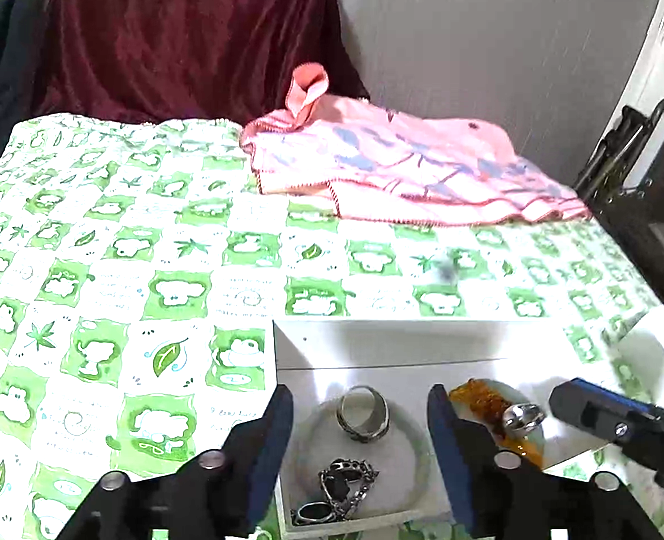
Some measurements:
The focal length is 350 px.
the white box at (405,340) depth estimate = 184 mm
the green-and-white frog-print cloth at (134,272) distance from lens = 217 mm
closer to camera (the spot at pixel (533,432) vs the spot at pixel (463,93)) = the spot at pixel (533,432)
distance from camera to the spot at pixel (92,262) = 216 mm
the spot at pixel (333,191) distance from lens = 307 mm
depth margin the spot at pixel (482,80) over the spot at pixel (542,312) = 344 mm
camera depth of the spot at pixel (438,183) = 386 mm
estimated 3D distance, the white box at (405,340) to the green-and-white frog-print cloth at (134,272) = 187 mm
